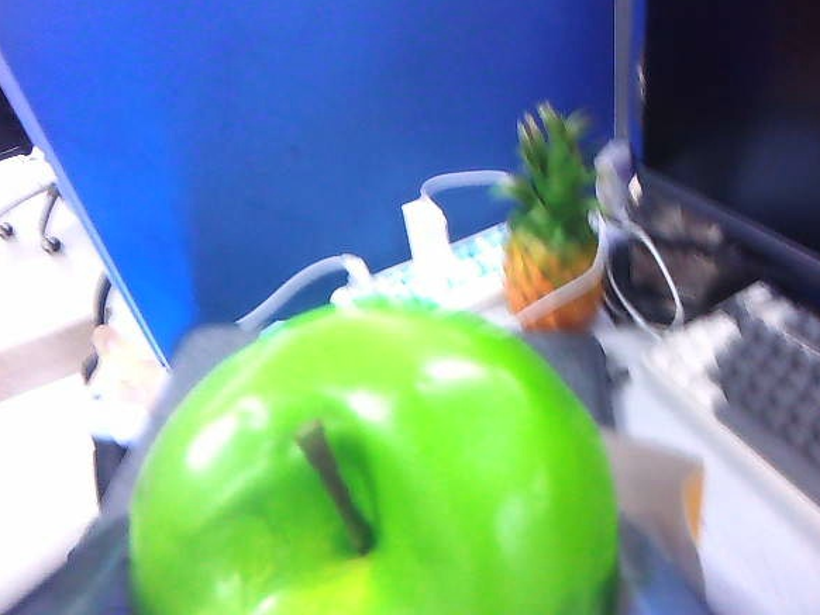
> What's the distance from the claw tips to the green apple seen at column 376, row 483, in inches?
0.7
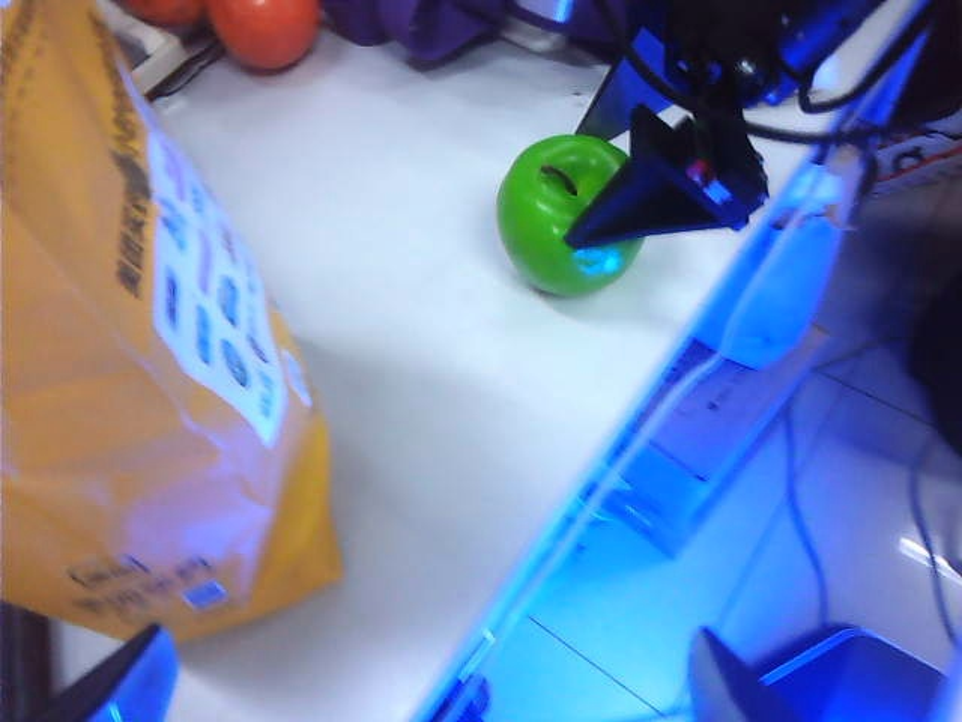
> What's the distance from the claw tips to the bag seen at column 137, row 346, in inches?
4.2
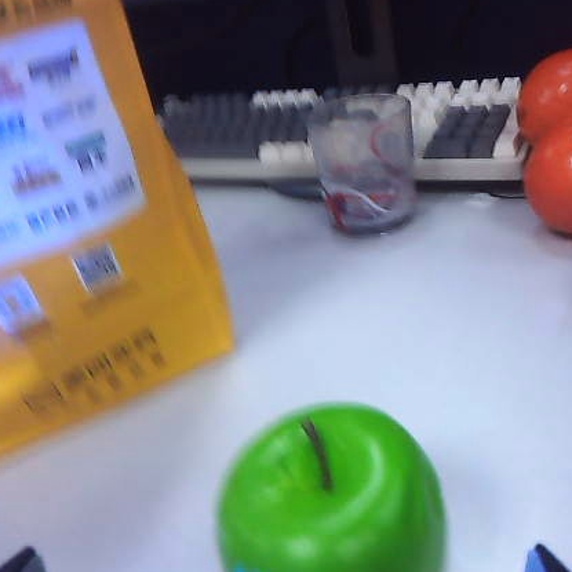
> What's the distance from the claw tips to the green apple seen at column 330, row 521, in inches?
3.6
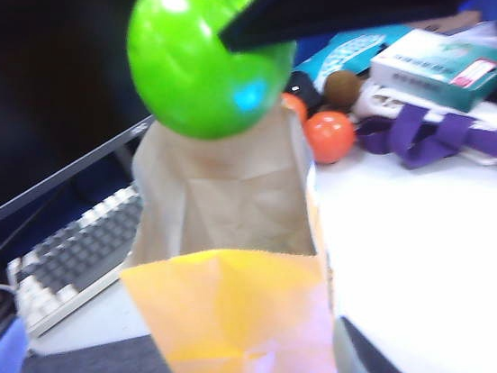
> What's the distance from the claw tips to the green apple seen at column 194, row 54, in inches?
4.2
